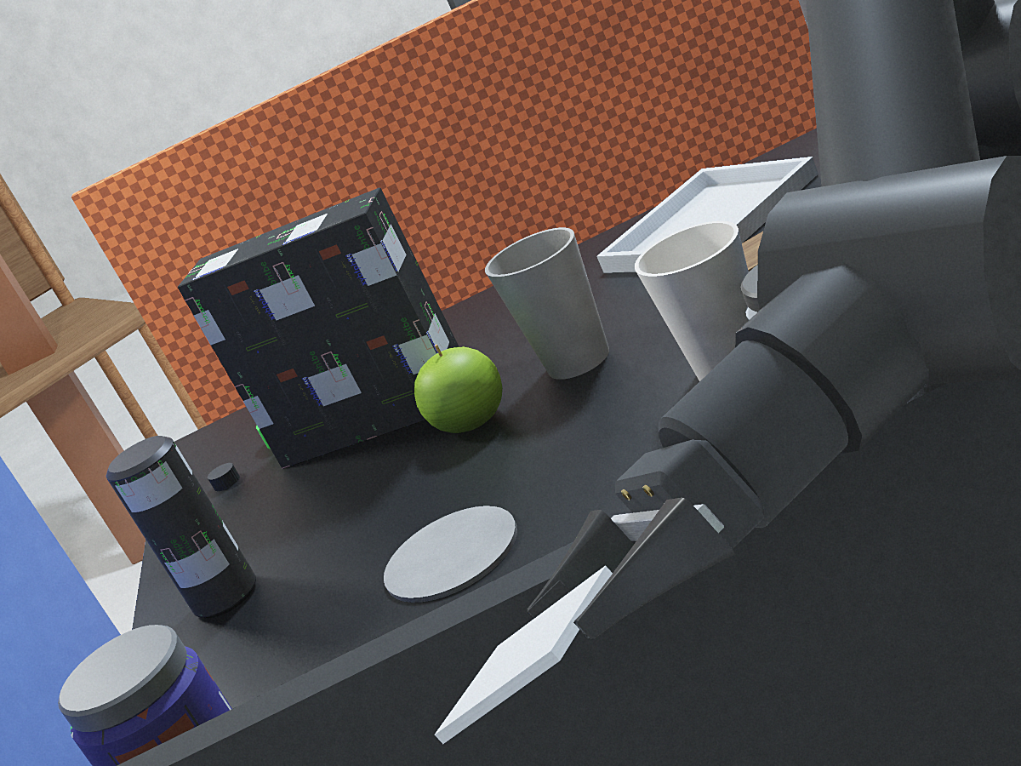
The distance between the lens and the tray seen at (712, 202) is 130.6 cm.
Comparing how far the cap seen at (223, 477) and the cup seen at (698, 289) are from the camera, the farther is the cap.
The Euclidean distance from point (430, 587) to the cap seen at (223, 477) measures 36.7 cm.
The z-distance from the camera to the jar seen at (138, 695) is 69.7 cm.
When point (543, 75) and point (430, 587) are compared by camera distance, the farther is point (543, 75).
